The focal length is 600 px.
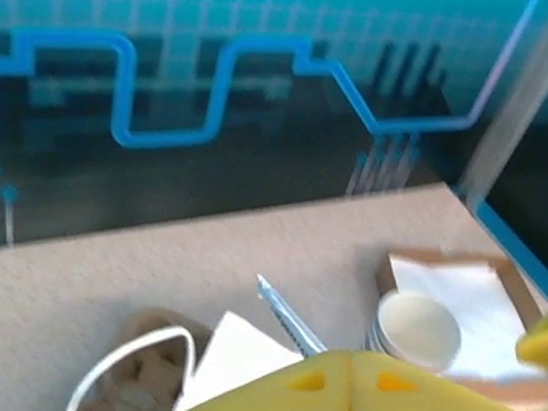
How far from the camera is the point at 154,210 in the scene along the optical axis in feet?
2.746

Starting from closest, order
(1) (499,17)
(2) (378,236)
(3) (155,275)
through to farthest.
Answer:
1. (3) (155,275)
2. (1) (499,17)
3. (2) (378,236)

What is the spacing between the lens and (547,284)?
0.980 m

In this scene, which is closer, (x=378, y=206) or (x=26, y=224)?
(x=26, y=224)

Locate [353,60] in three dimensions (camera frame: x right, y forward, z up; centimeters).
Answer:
(10.9, 79.7, 19.8)

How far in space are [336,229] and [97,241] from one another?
0.351 metres

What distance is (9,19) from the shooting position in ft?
1.924

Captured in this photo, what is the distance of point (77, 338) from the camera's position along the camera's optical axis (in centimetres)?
70.4

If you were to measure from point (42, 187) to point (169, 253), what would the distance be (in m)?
0.181

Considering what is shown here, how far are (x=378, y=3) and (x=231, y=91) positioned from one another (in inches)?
8.69

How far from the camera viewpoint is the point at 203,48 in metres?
0.693

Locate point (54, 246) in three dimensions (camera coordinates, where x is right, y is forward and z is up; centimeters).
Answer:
(-27.3, 79.0, -4.9)

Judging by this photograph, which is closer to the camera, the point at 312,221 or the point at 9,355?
the point at 9,355

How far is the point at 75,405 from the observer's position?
547mm

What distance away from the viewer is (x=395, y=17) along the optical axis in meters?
0.771

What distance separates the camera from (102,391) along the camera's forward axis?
567 mm

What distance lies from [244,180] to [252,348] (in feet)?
1.491

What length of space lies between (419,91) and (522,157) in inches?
10.53

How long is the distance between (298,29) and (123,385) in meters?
0.442

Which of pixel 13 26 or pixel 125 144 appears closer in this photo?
pixel 13 26

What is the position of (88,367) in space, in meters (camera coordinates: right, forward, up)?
(-0.197, 0.680, -0.173)

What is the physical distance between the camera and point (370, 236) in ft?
3.104

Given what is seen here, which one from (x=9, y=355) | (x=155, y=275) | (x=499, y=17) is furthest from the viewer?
(x=499, y=17)
